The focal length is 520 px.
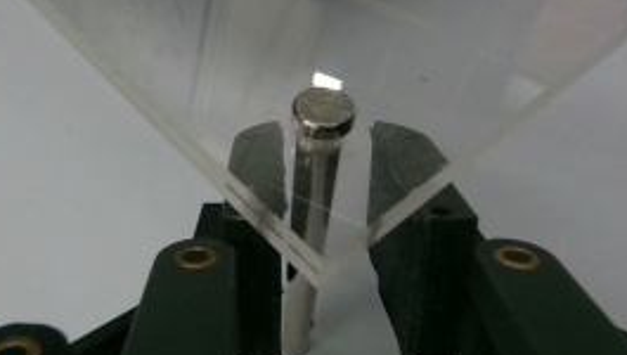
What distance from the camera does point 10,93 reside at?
163mm

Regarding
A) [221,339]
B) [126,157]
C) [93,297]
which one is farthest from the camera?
[126,157]

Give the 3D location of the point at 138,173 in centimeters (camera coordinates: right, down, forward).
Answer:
(-4.9, -0.1, 14.1)

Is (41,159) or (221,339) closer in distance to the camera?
(221,339)

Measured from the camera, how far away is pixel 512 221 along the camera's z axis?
150 mm

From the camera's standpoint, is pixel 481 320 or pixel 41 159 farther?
pixel 41 159

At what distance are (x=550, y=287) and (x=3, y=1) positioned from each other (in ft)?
0.71

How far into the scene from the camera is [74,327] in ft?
0.38

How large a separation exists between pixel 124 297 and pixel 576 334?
0.320 feet

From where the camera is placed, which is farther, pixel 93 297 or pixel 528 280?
pixel 93 297

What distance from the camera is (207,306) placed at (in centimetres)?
6.2

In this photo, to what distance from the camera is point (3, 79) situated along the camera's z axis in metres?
0.17

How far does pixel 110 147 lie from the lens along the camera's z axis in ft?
0.48

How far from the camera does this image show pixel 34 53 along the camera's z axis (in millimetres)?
174

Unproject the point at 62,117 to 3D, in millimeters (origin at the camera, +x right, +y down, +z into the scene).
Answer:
(-79, -19, 155)

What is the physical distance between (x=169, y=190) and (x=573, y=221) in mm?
112

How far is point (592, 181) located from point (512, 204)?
25 millimetres

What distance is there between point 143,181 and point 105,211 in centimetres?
1.3

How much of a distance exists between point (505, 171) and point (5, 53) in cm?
17.5

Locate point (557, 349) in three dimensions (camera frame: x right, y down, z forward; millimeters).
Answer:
(26, 18, 57)

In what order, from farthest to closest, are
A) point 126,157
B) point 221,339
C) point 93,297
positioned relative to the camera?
point 126,157 > point 93,297 > point 221,339

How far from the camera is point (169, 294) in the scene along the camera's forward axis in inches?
2.52

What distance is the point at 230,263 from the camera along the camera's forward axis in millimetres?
71
